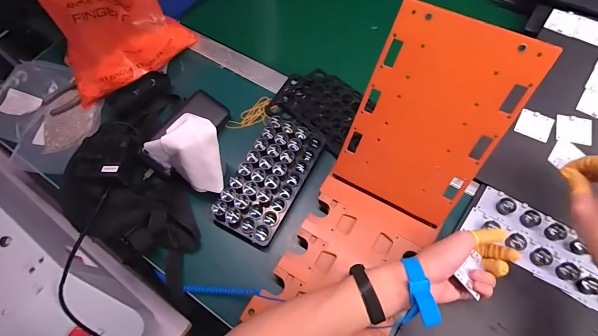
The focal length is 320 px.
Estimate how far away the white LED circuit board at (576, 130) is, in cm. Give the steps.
Edges: (555, 130), (592, 130)
Actual size ~ 5.7 cm
Size in the image = 592 - 555 = 37 px
Depth = focal length * actual size / size in the image = 320 * 5.7 / 37 = 49.3 cm
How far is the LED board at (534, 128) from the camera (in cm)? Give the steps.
Edges: (517, 118), (551, 131)
Actual size ~ 5.7 cm
Size in the image = sqrt((551 - 517)**2 + (131 - 118)**2) = 36 px
Depth = focal length * actual size / size in the image = 320 * 5.7 / 36 = 50.7 cm
